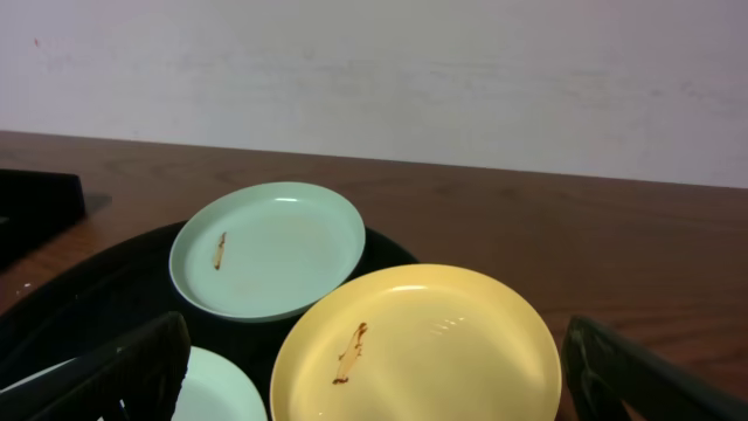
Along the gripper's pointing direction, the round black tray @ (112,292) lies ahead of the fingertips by 0.209 metres.
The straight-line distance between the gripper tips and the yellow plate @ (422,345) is 0.204 metres.
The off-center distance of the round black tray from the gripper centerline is 0.239 metres to the left.
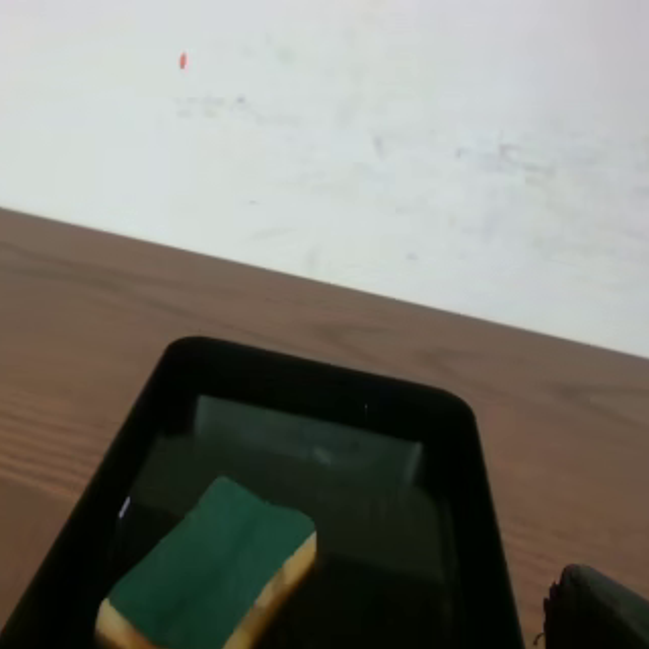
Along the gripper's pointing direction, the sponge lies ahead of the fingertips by 0.115 metres.
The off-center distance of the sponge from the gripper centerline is 0.031 metres to the left.
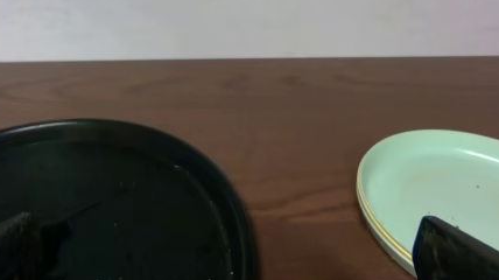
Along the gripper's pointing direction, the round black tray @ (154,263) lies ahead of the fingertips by 0.142 metres.
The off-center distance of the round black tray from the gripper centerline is 0.053 metres to the left.
